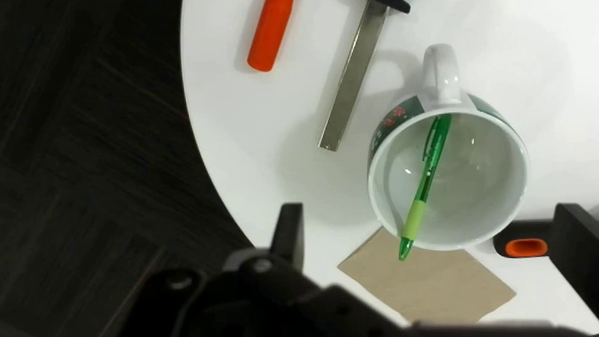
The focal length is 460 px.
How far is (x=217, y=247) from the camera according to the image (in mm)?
1386

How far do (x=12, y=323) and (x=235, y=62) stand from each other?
5.305ft

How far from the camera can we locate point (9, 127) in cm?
128.0

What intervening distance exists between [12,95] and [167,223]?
1.662ft

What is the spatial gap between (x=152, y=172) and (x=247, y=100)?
96.0 cm

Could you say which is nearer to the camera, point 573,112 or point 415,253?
point 573,112

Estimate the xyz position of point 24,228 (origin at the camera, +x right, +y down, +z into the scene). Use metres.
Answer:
(-0.802, 0.175, 1.424)

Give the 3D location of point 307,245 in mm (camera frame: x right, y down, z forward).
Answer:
(9, 78, 468)

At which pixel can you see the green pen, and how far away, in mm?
[425,187], 340 mm

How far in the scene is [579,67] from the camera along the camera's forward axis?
36.3cm

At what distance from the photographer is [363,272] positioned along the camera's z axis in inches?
18.66

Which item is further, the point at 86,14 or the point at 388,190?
the point at 86,14

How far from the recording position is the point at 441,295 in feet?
1.558

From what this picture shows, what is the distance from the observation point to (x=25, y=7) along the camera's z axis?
3.736 feet

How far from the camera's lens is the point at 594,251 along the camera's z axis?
4.95 inches

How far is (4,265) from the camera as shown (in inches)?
58.87

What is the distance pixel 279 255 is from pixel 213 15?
0.982ft
